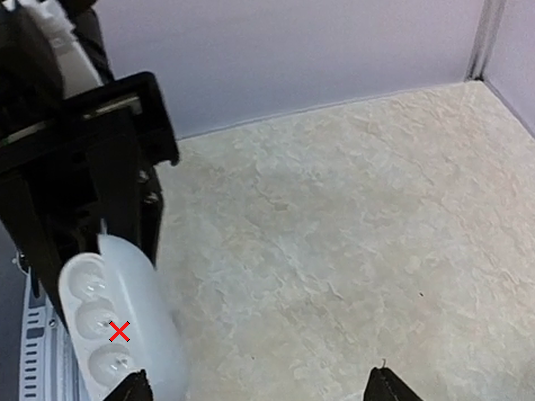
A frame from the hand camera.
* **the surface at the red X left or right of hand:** left
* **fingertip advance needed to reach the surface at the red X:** 22 millimeters
